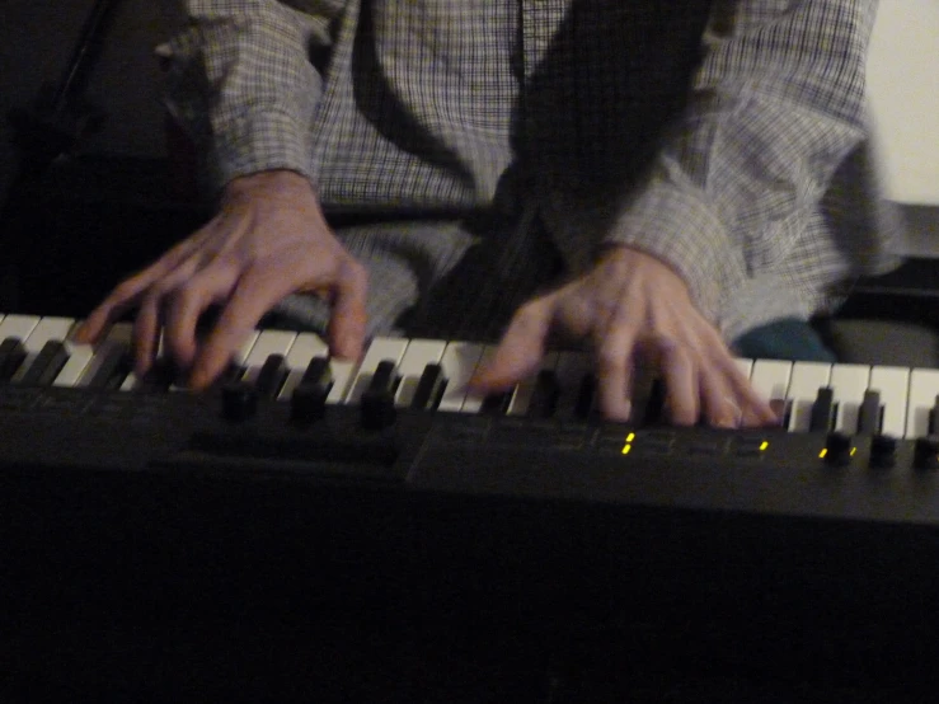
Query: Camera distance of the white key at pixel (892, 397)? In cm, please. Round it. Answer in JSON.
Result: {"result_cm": 95}
